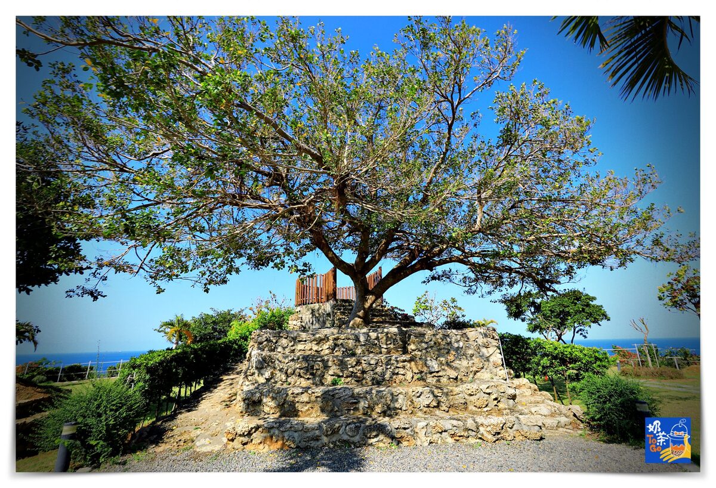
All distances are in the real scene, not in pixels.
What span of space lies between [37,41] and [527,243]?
327 inches

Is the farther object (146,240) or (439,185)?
(439,185)

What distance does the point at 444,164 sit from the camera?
7.73m

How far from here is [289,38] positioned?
5578mm

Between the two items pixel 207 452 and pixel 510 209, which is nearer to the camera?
pixel 207 452

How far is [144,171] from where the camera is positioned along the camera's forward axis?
17.5 ft

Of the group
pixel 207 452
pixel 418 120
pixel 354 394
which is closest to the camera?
pixel 207 452

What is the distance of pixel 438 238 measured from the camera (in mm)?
7188

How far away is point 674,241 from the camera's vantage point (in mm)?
5348

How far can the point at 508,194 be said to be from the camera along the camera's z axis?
268 inches

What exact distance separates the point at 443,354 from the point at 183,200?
5.62 meters

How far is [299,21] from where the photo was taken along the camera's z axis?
5418 mm

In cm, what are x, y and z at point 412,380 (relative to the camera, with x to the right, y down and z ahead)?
(103, 256, 638)

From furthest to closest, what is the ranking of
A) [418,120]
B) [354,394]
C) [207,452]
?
[418,120] > [354,394] > [207,452]

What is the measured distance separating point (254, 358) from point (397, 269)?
4.29m

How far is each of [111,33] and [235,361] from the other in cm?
990

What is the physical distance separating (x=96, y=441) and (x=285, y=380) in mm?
2668

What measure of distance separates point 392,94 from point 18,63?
5350 millimetres

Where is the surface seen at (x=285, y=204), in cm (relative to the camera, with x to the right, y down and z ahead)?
(-141, -77, 661)

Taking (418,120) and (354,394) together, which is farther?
(418,120)

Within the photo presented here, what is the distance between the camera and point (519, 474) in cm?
399

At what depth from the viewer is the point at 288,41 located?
5.63m

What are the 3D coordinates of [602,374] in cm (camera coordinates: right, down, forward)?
(456, 242, 631)
